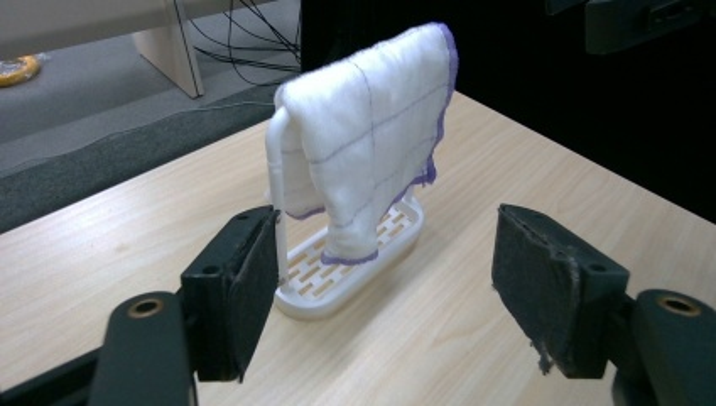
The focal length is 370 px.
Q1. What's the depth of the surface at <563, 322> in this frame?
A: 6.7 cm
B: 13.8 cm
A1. A

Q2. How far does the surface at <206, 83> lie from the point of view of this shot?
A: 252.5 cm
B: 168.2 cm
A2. B

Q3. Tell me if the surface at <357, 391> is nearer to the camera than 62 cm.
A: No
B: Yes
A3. B

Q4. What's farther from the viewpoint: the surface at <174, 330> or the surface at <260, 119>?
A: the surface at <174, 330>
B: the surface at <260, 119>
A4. B

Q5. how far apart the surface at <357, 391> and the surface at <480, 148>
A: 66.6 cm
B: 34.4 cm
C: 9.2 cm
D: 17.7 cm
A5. B

